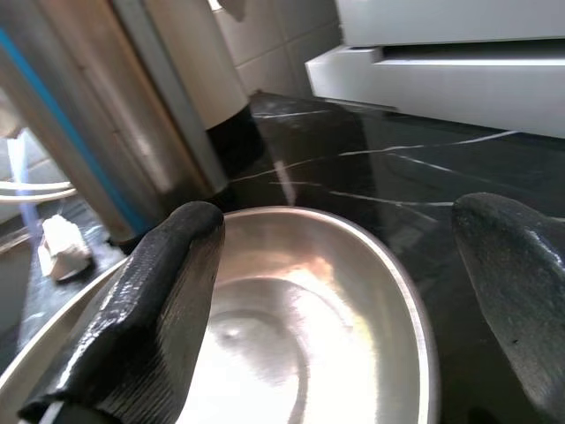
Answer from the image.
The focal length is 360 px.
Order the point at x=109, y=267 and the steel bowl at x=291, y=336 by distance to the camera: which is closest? That would be the steel bowl at x=291, y=336.
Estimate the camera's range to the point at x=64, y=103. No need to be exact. Maybe 22 centimetres.
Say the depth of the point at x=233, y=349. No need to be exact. Approximately 17 centimetres.
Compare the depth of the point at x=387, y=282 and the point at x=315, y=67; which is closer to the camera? It's the point at x=387, y=282.
